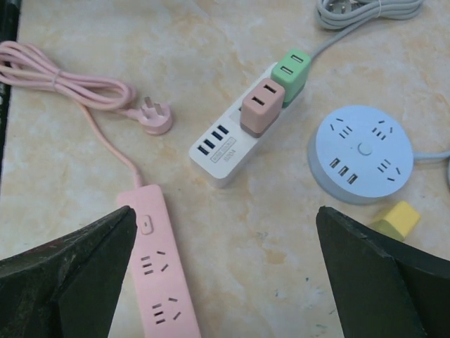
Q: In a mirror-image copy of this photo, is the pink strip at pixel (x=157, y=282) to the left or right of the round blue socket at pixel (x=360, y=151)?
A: Right.
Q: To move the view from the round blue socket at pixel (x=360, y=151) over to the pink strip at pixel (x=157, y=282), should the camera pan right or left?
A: Left.
